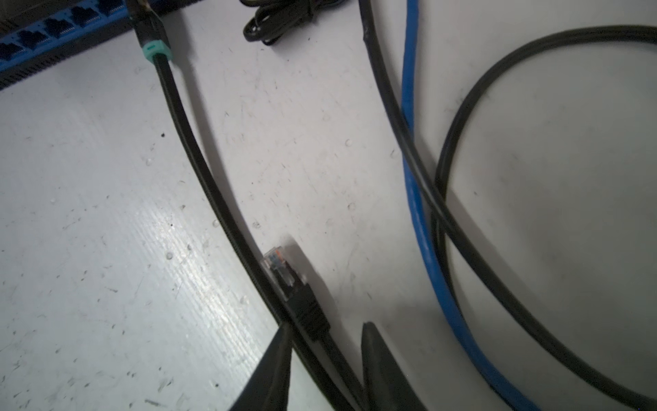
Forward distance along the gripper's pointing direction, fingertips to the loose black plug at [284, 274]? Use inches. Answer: 0.8 inches from the fingertips.
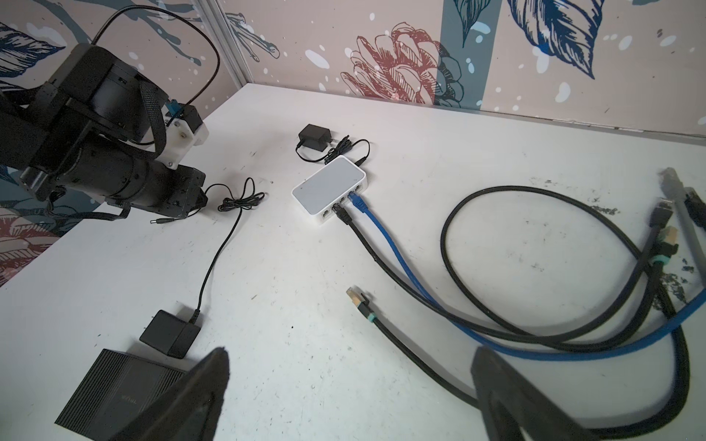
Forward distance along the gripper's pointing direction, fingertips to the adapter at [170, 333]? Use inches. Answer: 5.3 inches from the fingertips.
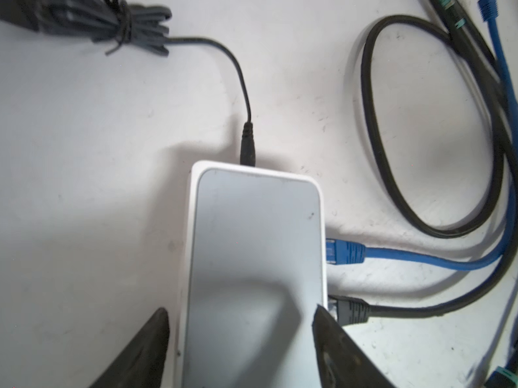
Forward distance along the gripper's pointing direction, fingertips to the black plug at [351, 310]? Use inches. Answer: 0.6 inches from the fingertips.
